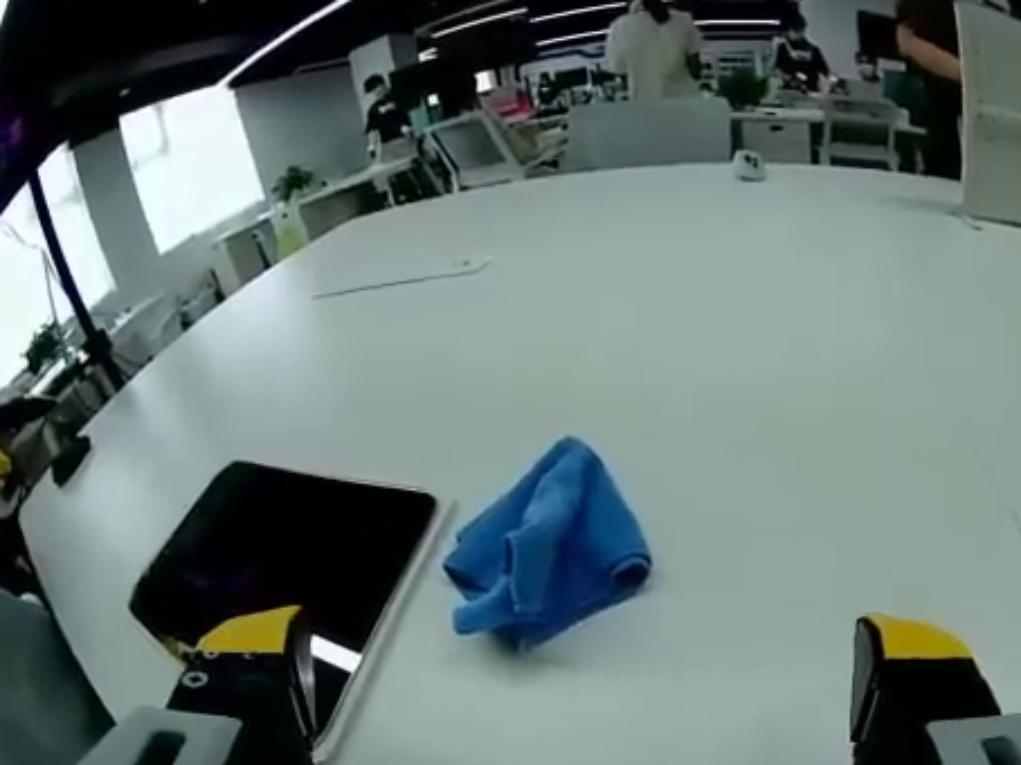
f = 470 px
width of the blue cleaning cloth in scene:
8.6 centimeters.
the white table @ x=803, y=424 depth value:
24.5 centimeters.
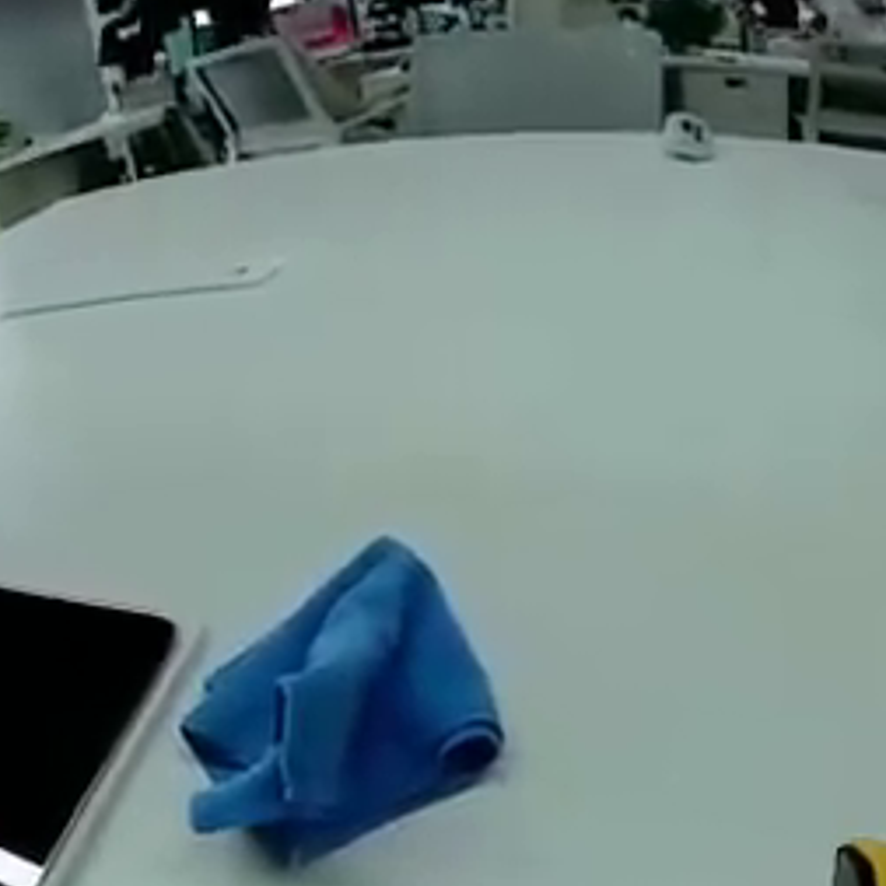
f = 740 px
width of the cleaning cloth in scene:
8.5 centimeters.
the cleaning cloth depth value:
17.6 centimeters.
